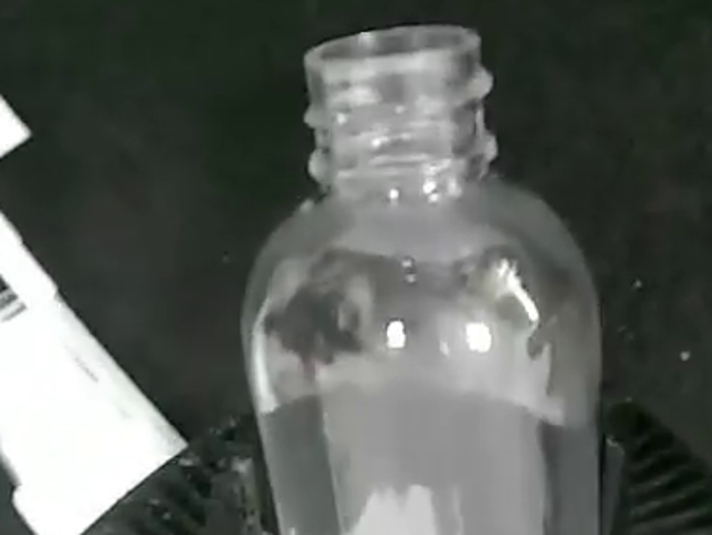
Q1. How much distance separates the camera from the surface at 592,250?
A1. 12.0 cm

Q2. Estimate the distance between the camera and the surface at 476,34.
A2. 10.9 cm

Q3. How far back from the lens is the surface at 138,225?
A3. 11.9 cm

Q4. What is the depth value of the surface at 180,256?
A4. 12.0 cm

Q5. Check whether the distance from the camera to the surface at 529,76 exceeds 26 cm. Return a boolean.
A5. false

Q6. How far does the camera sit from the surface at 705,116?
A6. 11.3 cm

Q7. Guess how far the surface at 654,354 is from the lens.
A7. 12.6 cm

